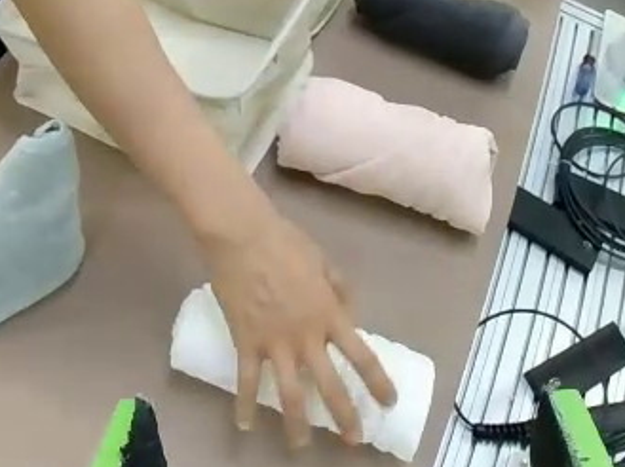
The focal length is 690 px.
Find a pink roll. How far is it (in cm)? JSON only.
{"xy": [411, 156], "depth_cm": 64.7}
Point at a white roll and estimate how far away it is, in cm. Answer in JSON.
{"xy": [204, 352], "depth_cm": 54.2}
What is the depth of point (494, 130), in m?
0.779
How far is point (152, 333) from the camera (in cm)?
59.9
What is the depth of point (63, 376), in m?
0.565
